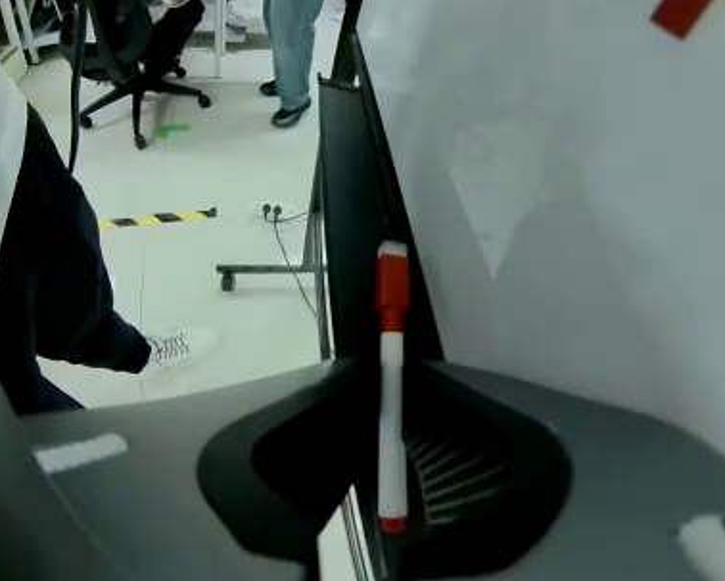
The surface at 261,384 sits 9.0 centimeters from the camera.
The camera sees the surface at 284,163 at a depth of 108.0 centimeters.
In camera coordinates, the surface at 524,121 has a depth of 6.9 centimeters.
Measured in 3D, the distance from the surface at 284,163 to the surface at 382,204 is 106.3 centimeters.
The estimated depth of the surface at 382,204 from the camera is 17.5 centimeters.
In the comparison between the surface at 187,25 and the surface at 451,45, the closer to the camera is the surface at 451,45.
